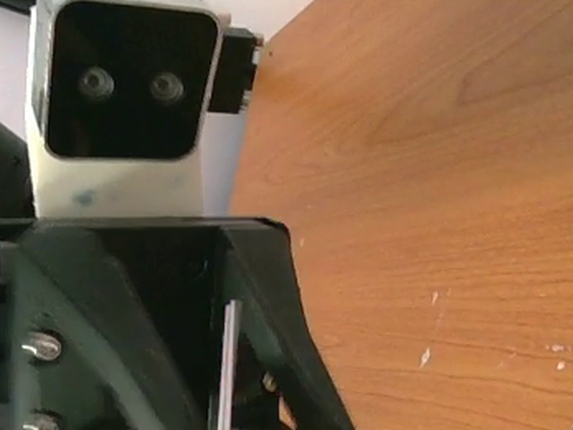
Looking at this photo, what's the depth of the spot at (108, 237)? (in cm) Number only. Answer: 16.2
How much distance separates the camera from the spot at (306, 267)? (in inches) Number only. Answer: 23.2
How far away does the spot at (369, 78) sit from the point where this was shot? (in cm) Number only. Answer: 57.9
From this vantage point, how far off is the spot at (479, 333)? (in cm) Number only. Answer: 37.8
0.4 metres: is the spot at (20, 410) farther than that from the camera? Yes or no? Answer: no
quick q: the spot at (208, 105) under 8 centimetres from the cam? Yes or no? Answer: no
